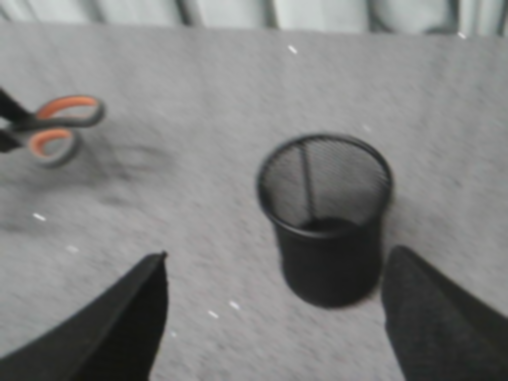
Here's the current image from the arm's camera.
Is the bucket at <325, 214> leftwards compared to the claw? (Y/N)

N

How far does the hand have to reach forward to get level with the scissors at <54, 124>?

approximately 0.265 m

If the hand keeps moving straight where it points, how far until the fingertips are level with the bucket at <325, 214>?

approximately 0.213 m

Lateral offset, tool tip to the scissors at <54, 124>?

0.193 m to the left

